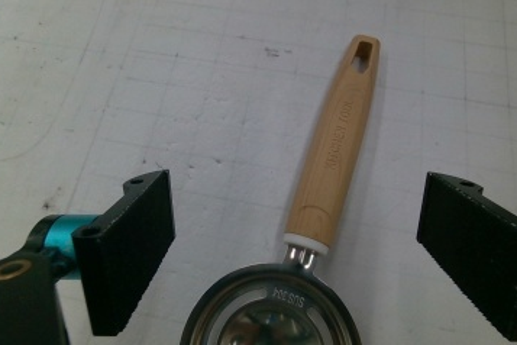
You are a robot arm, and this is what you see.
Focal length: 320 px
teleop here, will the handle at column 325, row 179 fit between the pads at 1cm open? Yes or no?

No

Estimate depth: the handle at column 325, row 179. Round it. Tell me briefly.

Relative to the camera, the handle at column 325, row 179 sits at a depth of 6in.

